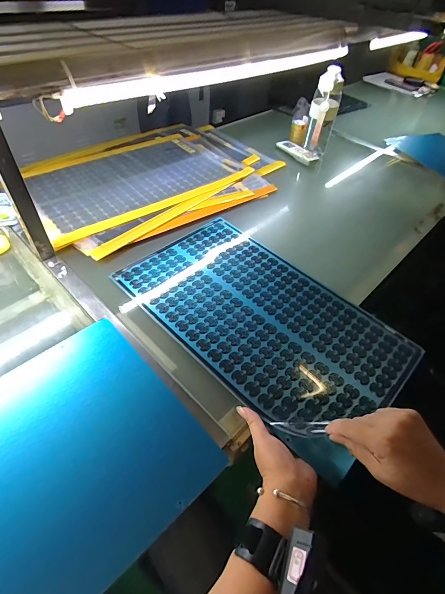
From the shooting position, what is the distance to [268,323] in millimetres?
570

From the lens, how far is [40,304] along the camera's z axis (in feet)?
1.863

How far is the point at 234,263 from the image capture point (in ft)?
2.195

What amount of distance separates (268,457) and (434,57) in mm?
1823

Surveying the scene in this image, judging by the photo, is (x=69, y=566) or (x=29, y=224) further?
(x=29, y=224)

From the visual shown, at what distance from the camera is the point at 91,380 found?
47.8 cm

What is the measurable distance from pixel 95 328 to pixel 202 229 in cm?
33.4

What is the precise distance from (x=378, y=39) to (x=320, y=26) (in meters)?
0.241

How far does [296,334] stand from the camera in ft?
1.838

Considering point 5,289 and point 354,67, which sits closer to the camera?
point 5,289

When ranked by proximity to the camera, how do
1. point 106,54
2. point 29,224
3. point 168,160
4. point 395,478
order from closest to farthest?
1. point 395,478
2. point 106,54
3. point 29,224
4. point 168,160

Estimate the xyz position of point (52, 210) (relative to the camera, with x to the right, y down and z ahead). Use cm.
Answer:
(-38.7, -19.8, 72.7)

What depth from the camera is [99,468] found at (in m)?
0.416

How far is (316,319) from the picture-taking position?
0.588 metres

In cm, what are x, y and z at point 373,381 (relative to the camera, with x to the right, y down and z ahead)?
(24.1, 13.4, 50.8)

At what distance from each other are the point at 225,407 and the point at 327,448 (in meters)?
0.148

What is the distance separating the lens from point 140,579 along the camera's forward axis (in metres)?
0.516

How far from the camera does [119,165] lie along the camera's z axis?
87.9cm

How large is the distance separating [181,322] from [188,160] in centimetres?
56.7

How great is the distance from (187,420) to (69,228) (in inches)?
18.98

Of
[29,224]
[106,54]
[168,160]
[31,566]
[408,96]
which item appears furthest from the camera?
[408,96]

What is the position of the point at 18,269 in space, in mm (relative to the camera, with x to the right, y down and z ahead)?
(-393, -53, 614)

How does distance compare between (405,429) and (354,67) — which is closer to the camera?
(405,429)
